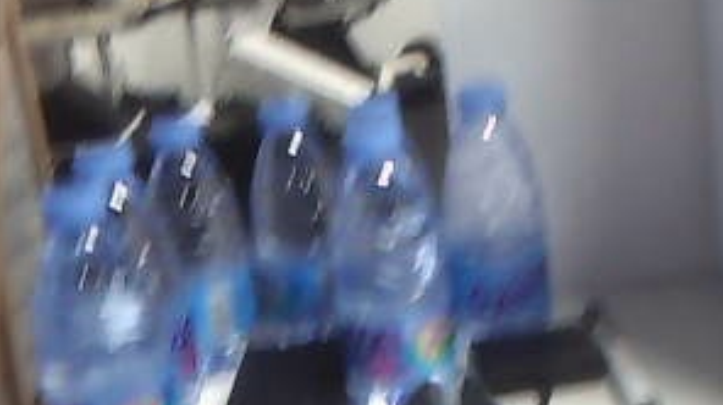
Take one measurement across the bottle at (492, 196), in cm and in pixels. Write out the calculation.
True size ≈ 16.5 cm
Opposite edges: (482, 81), (505, 336)
Apparent size = √((505 − 482)² + (336 − 81)²) = 256 px
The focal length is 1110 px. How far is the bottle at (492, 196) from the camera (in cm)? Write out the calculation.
Distance = focal length × true size ÷ apparent size = 1110 × 16.5 ÷ 256 = 71.5 cm
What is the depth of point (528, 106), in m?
0.78
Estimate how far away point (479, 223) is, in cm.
70.8
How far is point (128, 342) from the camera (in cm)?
59.2
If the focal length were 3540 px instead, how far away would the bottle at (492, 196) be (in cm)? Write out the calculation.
Distance = focal length × true size ÷ apparent size = 3540 × 16.5 ÷ 256 = 228.2 cm
